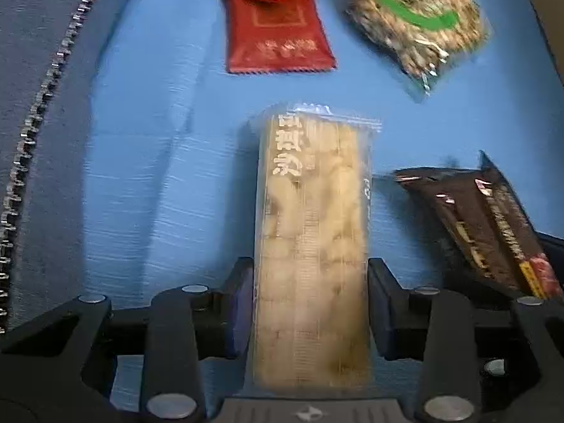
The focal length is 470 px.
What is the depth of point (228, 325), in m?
0.097
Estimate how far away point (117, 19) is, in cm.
25.3
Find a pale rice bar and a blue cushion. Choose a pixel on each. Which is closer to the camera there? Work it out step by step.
Pale rice bar: pixel (312, 240), depth ≈ 14.9 cm
Blue cushion: pixel (174, 176), depth ≈ 19.6 cm
Depths: 14.9 < 19.6
Answer: pale rice bar
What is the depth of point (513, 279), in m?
0.171
